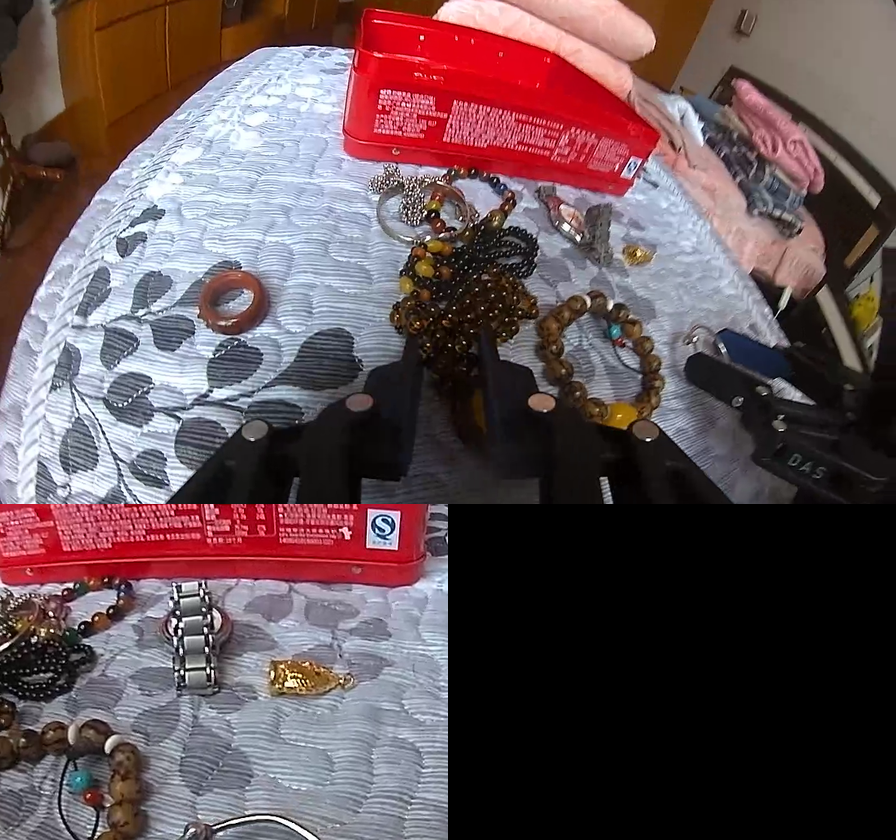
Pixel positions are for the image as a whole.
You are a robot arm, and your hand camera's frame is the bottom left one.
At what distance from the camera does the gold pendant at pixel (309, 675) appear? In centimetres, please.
18 cm
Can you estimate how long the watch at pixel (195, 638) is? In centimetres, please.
4 cm
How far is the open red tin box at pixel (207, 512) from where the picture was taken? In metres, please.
0.22 m
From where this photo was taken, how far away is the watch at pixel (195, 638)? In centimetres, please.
19 cm
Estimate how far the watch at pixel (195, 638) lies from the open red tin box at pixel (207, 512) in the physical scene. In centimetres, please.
7 cm
